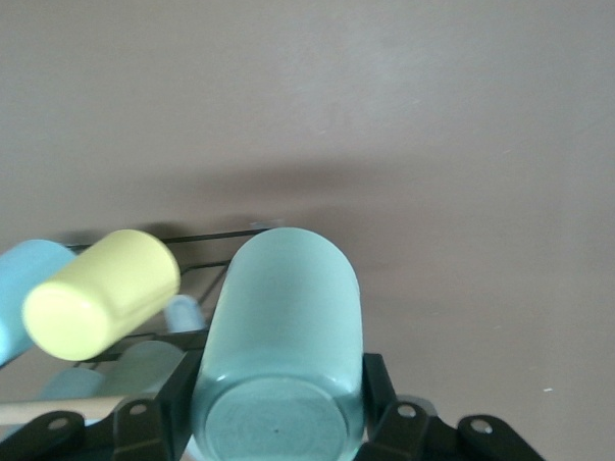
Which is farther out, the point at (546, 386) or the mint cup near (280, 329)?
The point at (546, 386)

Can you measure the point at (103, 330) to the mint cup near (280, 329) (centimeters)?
18.5 cm

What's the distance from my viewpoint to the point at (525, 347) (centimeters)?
41.7 cm

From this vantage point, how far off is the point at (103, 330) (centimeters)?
26.1 cm

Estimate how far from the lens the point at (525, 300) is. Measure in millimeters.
402 mm

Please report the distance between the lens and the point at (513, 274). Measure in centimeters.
39.5 cm

